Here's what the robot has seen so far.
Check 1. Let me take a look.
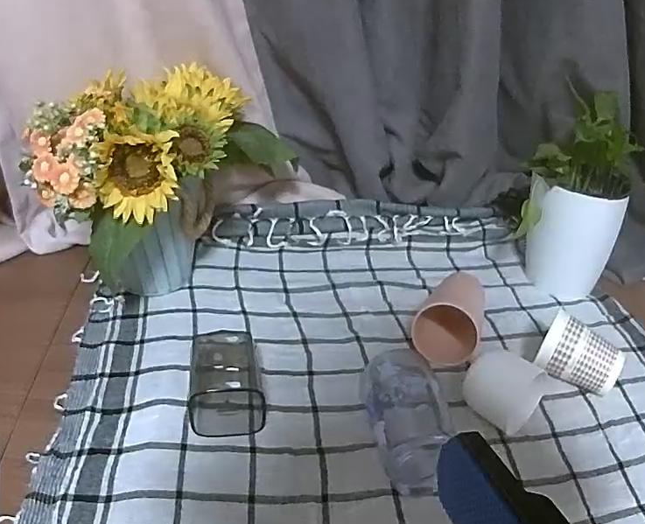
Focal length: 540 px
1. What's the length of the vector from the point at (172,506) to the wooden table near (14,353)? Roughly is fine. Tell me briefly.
They're about 295 mm apart.
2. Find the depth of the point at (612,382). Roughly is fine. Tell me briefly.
It's roughly 497 mm from the lens.
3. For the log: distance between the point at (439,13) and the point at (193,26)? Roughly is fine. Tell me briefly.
323 mm or so.
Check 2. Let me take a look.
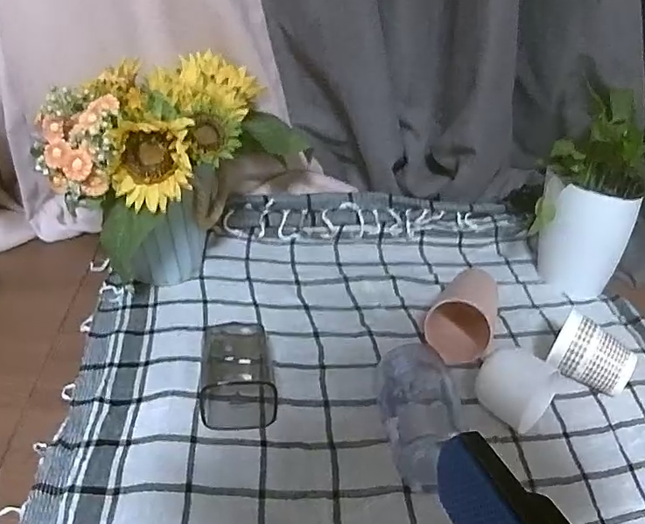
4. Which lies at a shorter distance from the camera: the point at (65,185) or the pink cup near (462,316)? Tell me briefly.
The point at (65,185), by the look of it.
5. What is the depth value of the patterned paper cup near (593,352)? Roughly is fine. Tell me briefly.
I'd estimate 504 mm.
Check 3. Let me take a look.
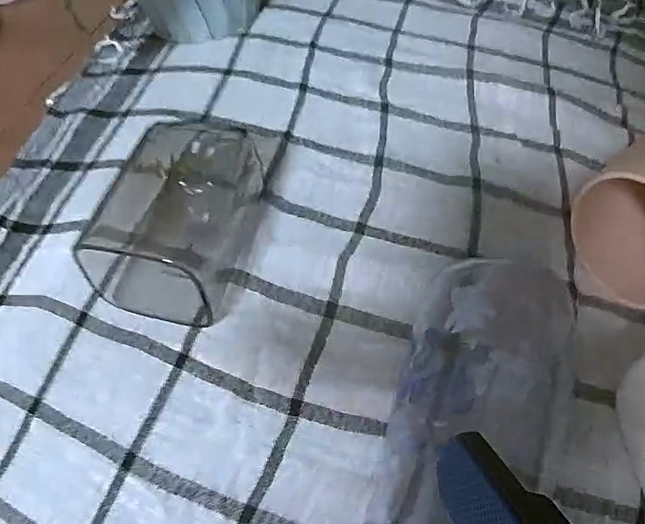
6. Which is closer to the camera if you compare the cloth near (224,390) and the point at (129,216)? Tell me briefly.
the cloth near (224,390)
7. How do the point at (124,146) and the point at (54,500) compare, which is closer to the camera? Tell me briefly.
The point at (54,500) sits closer.
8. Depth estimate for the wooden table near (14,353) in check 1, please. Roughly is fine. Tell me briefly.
Maybe 539 mm.
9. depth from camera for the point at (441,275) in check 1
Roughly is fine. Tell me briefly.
Depth: 723 mm.
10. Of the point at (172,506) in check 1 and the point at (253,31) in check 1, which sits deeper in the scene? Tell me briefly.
I think the point at (253,31) in check 1.
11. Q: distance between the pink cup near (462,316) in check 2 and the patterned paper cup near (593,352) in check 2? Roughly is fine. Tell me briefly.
152 mm
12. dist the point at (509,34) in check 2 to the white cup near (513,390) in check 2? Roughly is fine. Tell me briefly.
I get 448 mm.
